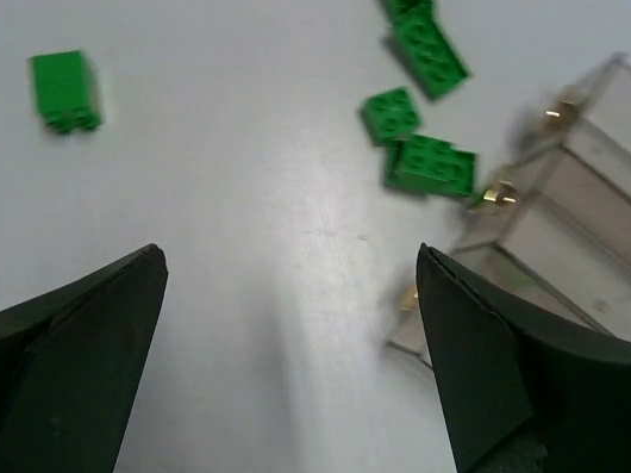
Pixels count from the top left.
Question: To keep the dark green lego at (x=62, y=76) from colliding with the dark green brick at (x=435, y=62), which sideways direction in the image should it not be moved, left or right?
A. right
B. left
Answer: A. right

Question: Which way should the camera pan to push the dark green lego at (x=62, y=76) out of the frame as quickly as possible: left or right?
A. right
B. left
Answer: A. right

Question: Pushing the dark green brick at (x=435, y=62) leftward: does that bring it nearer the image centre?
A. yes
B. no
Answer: A. yes

